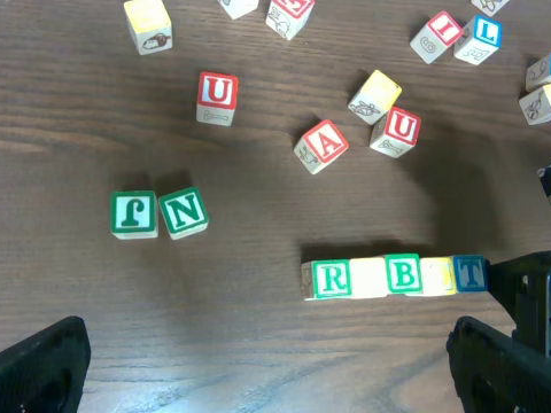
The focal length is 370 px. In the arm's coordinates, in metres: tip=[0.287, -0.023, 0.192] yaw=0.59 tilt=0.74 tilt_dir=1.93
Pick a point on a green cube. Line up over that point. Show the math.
Green cube: at (133, 211)
Spot straight below the gripper: (209, 316)
Gap right in the image ≈ -0.058 m
Gap up in the image ≈ 0.071 m
Image right, in the arm's axes = (cos(yaw), sin(yaw)) = (cos(0.59), sin(0.59)) = (0.831, 0.556)
Image up, in the arm's axes = (-sin(yaw), cos(yaw)) = (-0.556, 0.831)
Move = gap right * image right + gap up * image up = -0.058 * (0.831, 0.556) + 0.071 * (-0.556, 0.831) = (-0.088, 0.027) m
Goal = tip + move = (0.287, -0.023) + (-0.088, 0.027) = (0.199, 0.004) m
Length of the move = sqrt((-0.088)^2 + 0.027^2) = 0.092 m
Lined up before moving (within 0.02 m)? 0.092 >= 0.02, so no
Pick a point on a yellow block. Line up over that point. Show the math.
Yellow block: at (381, 90)
Spot straight below the gripper: (209, 316)
Gap right in the image ≈ 0.136 m
Gap up in the image ≈ 0.189 m
Image right, in the arm's axes = (cos(yaw), sin(yaw)) = (cos(0.59), sin(0.59)) = (0.831, 0.556)
Image up, in the arm's axes = (-sin(yaw), cos(yaw)) = (-0.556, 0.831)
Move = gap right * image right + gap up * image up = 0.136 * (0.831, 0.556) + 0.189 * (-0.556, 0.831) = (0.008, 0.233) m
Goal = tip + move = (0.287, -0.023) + (0.008, 0.233) = (0.295, 0.210) m
Length of the move = sqrt(0.008^2 + 0.233^2) = 0.233 m
Lined up before moving (within 0.02 m)? 0.233 >= 0.02, so no
